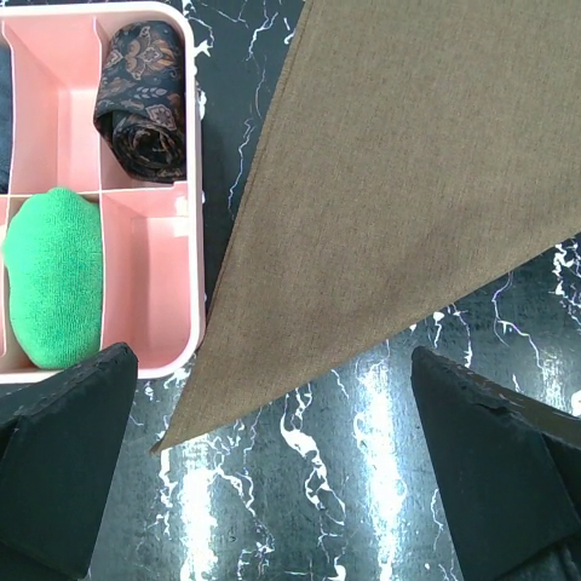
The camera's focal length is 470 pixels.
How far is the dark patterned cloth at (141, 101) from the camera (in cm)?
28.4
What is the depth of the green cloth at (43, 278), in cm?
27.8
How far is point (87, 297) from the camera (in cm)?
28.8
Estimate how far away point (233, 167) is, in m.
0.376
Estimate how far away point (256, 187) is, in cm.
37.0
